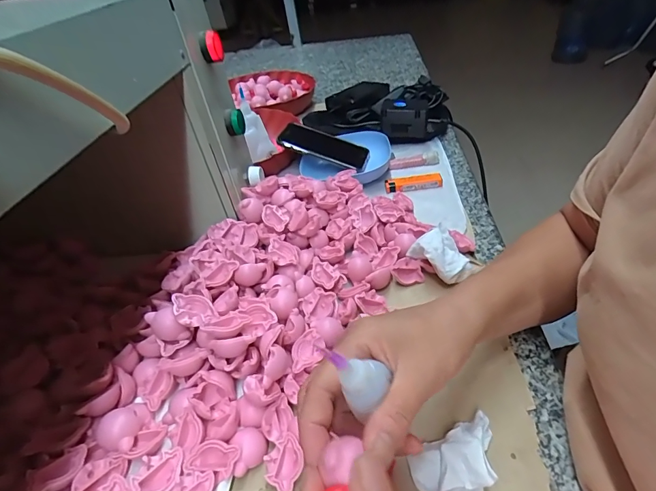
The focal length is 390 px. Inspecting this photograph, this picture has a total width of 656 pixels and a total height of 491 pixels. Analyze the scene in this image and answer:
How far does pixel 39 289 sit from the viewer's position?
438 millimetres

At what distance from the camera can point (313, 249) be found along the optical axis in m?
0.450

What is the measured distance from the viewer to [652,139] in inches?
8.42

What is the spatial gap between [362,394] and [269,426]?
0.422 ft

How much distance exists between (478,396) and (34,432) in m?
0.328

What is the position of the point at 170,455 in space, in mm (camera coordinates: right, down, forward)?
(-108, 146, 287)

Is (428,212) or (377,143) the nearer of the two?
(428,212)

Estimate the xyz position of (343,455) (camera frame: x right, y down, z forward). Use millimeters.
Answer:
(8, 102, 191)

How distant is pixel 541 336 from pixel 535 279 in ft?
0.239

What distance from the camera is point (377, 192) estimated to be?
0.577 metres

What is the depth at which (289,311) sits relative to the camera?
36.3 centimetres

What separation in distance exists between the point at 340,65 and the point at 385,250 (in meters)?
0.825

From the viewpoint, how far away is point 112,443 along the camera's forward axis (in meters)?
0.295

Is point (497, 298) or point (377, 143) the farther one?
point (377, 143)

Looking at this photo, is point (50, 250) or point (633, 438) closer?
point (633, 438)

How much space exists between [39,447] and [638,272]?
40.1cm

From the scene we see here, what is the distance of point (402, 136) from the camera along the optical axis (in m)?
0.645

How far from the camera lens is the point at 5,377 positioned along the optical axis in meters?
0.340

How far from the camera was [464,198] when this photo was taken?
52.0 cm

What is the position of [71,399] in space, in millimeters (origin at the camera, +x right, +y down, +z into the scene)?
(-194, 118, 324)

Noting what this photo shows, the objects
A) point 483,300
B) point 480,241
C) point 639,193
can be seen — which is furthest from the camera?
point 480,241

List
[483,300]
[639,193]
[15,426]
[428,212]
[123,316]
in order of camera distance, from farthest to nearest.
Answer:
[428,212], [123,316], [15,426], [483,300], [639,193]
